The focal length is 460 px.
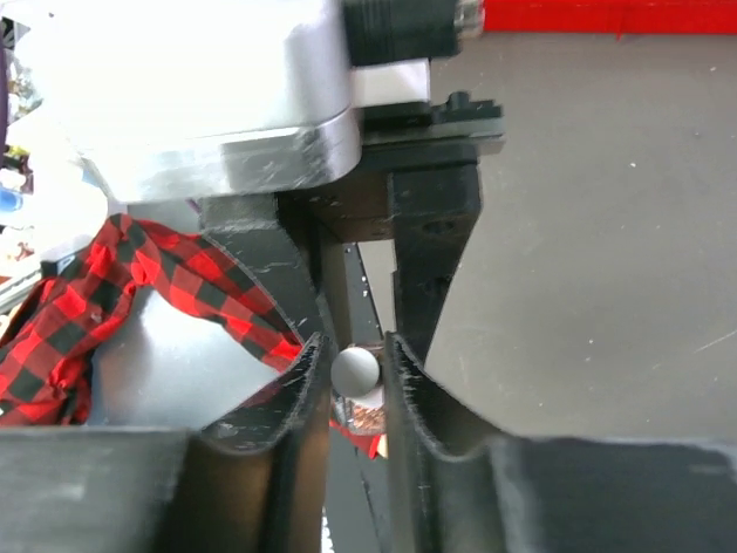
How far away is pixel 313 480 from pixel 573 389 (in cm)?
39.3

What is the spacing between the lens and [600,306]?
0.414 m

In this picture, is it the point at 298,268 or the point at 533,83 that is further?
the point at 533,83

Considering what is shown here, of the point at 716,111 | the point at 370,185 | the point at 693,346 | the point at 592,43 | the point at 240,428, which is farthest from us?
the point at 592,43

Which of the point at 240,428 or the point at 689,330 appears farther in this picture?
the point at 689,330

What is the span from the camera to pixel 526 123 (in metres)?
0.472

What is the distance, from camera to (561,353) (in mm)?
420

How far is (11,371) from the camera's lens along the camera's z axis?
0.589m

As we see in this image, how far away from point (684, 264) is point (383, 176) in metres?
0.387

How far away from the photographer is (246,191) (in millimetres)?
72

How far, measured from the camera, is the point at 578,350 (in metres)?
0.414

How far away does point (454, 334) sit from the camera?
1.523 ft

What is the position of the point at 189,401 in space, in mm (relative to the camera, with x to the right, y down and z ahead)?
(-227, 158, 579)

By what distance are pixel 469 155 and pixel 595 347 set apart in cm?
36.2

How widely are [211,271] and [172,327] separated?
0.439 feet

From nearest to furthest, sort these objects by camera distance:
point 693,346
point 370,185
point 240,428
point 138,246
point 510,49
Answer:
point 240,428 → point 370,185 → point 693,346 → point 510,49 → point 138,246

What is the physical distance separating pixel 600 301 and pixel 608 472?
1.405 ft

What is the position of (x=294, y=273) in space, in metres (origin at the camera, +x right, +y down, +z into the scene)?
(-0.022, -0.001, 0.137)

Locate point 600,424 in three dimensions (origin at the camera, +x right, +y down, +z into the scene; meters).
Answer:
(0.203, 0.130, 0.396)

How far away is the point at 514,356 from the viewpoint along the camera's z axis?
436mm

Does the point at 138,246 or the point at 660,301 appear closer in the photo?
the point at 660,301

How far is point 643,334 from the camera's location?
396mm

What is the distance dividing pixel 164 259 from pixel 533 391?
0.432 meters
